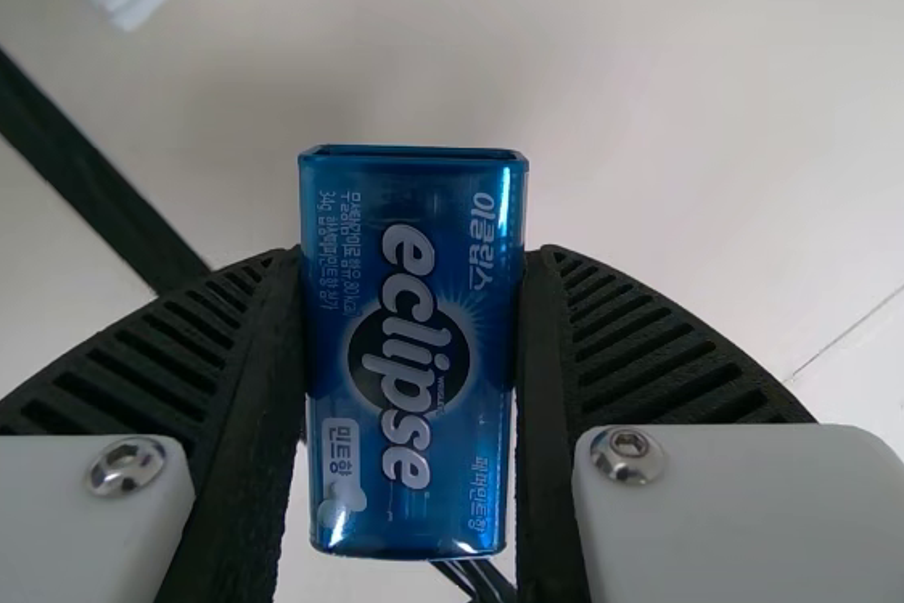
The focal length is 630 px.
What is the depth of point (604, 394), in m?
0.079
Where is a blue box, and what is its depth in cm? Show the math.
Location: (410, 229)
Opposite edges: (404, 559), (413, 149)
Size in pixels = √((413 - 404)² + (559 - 149)²) = 410 px
Physical size ≈ 7.2 cm
Depth = focal length × physical size / size in pixels = 630 × 7.2 / 410 = 11.1 cm
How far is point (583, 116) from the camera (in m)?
0.184
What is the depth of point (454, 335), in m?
0.107
